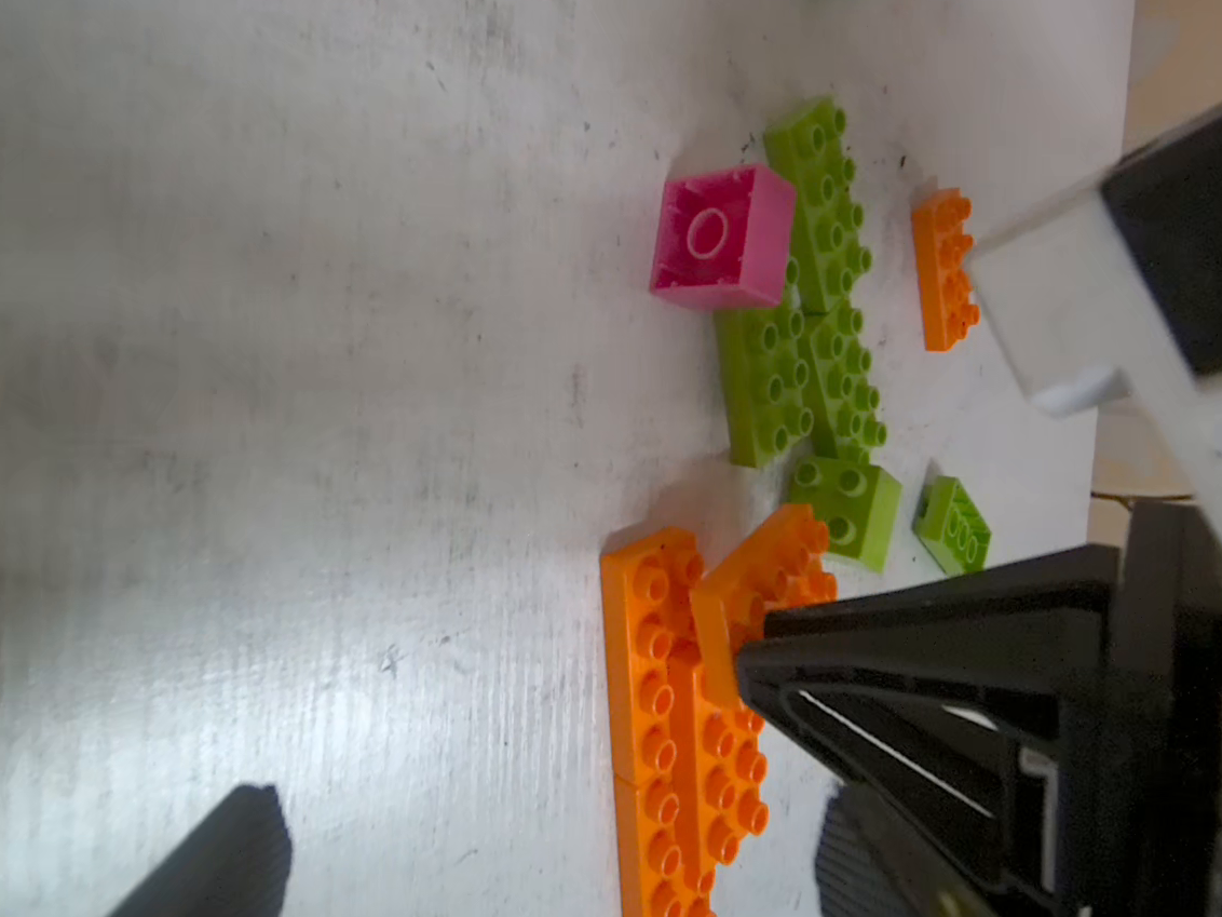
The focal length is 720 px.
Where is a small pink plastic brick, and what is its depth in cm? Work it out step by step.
Position in the image: (720, 265)
Opposite edges: (658, 229), (788, 244)
Apparent size = √((788 − 658)² + (244 − 229)²) = 131 px
Physical size ≈ 3.6 cm
Distance from the camera = focal length × physical size ÷ apparent size = 720 × 3.6 ÷ 131 = 19.8 cm
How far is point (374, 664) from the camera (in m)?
0.156
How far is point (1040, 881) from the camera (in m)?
0.146
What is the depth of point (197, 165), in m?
0.126
